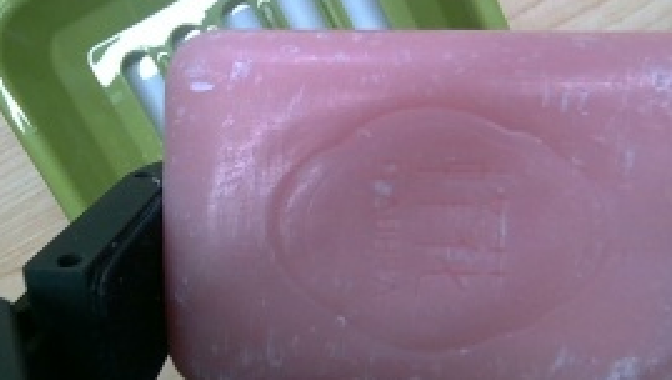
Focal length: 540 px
Input: Pixel [8, 148] or the green soap dish at [36, 41], which one's closer?
Output: the green soap dish at [36, 41]
Input: At what distance from the camera does pixel [163, 276] appear in cm?
Output: 8.1 centimetres
Input: How far is pixel [263, 231] from me, looking through this camera in cm?
Output: 7.3 centimetres
Input: Give a pixel on a pink soap bar, and its distance along the optical axis in cm.
Output: [448, 216], 6.9 centimetres
